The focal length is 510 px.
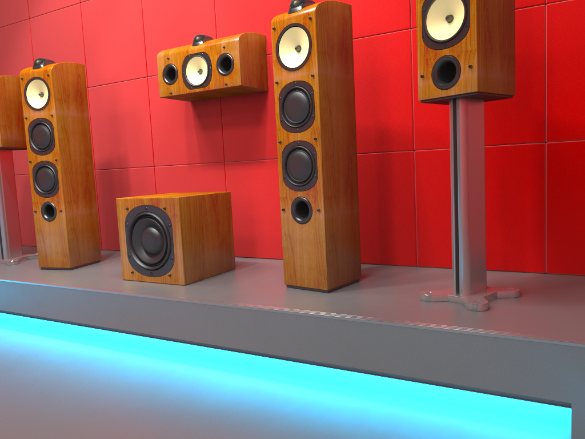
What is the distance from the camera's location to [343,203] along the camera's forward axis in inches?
73.7

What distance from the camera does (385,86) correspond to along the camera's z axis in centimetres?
217

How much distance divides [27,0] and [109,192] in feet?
4.59

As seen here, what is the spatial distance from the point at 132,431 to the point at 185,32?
2028 mm

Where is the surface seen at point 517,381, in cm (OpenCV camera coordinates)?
(57, 41, 129)

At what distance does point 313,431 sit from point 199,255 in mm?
987

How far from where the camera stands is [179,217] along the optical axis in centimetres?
202

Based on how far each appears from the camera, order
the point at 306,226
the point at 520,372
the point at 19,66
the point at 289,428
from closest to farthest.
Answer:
the point at 520,372 < the point at 289,428 < the point at 306,226 < the point at 19,66

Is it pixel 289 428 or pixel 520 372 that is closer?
pixel 520 372

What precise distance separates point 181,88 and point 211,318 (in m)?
1.21

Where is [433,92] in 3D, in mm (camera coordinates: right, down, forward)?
(435, -391, 1559)

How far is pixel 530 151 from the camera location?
1.93m

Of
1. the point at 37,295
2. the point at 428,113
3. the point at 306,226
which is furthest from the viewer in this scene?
the point at 37,295

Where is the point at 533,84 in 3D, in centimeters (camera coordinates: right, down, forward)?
(90, -51, 190)

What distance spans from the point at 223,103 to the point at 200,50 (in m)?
0.32

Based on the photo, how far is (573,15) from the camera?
181cm

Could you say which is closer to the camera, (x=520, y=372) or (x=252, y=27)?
(x=520, y=372)

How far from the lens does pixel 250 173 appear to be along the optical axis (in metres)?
2.57

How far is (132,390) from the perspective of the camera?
5.48ft

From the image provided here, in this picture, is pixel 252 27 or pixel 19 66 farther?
pixel 19 66

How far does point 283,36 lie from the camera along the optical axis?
71.3 inches

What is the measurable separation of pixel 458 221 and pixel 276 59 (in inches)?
34.0

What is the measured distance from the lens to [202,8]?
2.60 m
